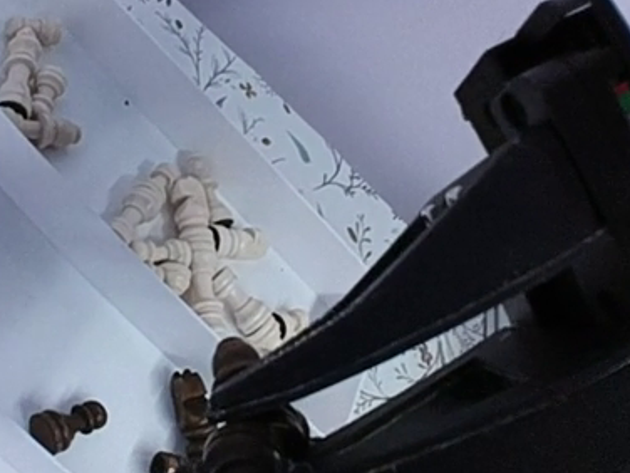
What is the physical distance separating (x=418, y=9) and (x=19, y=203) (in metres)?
0.307

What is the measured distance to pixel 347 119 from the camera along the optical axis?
44.4cm

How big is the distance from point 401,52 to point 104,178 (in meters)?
0.255

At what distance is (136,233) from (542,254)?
7.40 inches

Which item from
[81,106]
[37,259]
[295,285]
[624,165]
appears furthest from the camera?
[295,285]

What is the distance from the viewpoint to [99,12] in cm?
26.2

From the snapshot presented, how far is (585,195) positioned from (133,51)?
24.5 centimetres

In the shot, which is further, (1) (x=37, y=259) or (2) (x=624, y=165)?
(1) (x=37, y=259)

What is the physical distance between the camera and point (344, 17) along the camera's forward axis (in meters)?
0.399

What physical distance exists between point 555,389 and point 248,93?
0.322 metres

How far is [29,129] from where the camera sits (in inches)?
8.40

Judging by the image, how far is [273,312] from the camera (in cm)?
27.6

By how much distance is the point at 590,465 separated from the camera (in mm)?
87

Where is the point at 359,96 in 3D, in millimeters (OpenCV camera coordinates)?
(35, -107, 433)

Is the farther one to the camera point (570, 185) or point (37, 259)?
point (37, 259)

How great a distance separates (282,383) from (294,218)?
20.4 cm

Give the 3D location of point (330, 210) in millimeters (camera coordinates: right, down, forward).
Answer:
(11, -17, 379)

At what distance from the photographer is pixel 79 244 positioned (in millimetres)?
207

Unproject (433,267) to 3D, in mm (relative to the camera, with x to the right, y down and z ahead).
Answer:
(20, 5, 93)

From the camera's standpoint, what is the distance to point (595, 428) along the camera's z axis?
86mm

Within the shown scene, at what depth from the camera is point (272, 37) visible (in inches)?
16.35

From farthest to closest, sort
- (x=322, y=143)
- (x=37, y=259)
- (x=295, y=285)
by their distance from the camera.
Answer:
1. (x=322, y=143)
2. (x=295, y=285)
3. (x=37, y=259)

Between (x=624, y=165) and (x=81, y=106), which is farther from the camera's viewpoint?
(x=81, y=106)
